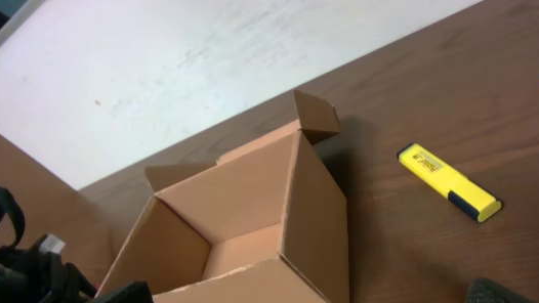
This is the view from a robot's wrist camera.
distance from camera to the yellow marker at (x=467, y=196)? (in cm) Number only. 25.8
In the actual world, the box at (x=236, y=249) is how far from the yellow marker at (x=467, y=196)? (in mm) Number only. 256
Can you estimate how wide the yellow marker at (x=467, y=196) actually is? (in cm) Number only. 2.4
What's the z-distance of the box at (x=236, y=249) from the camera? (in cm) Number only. 39.2
